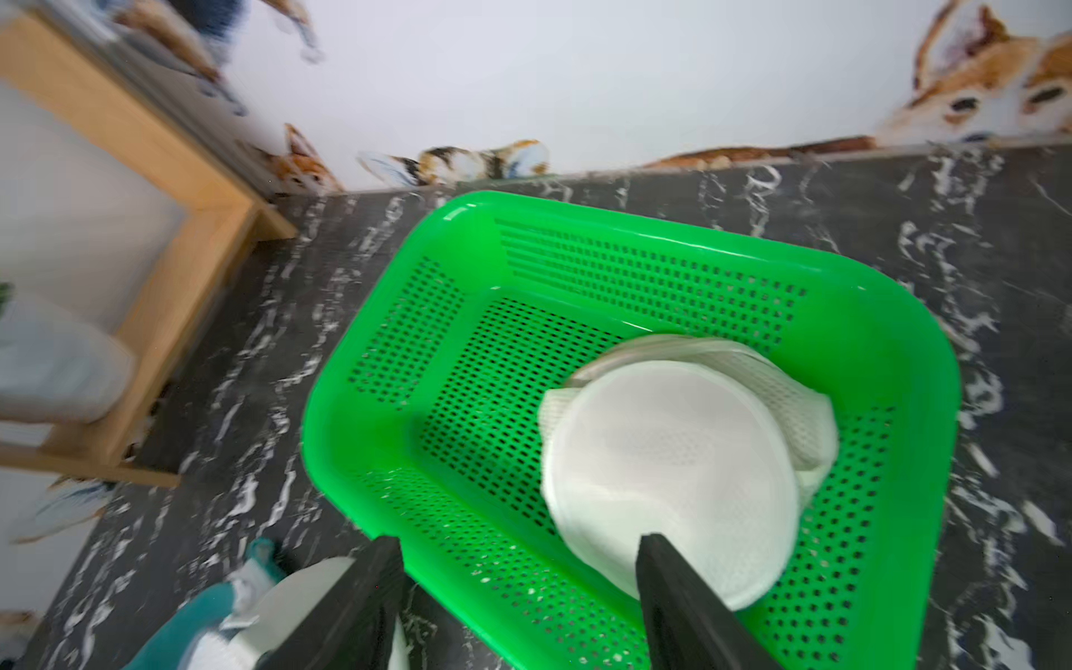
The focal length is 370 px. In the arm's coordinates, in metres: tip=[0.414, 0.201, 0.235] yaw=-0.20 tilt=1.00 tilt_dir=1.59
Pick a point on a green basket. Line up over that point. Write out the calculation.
Green basket: at (519, 282)
Going straight down, the gripper lands at: (611, 557)
Gap right in the image ≈ -0.074 m
Gap up in the image ≈ 0.240 m
Image right, in the arm's axes = (cos(yaw), sin(yaw)) = (cos(-0.20), sin(-0.20)) = (0.980, -0.199)
Image up, in the arm's axes = (-sin(yaw), cos(yaw)) = (0.199, 0.980)
Move = gap right · image right + gap up · image up = -0.074 · (0.980, -0.199) + 0.240 · (0.199, 0.980) = (-0.025, 0.250) m
New position = tip + move = (0.414, 0.201) + (-0.025, 0.250) = (0.389, 0.451) m
Distance to move = √((-0.025)² + 0.250²) = 0.251 m
Lined up before the move (within 0.02 m)? 0.251 ≥ 0.02, so no
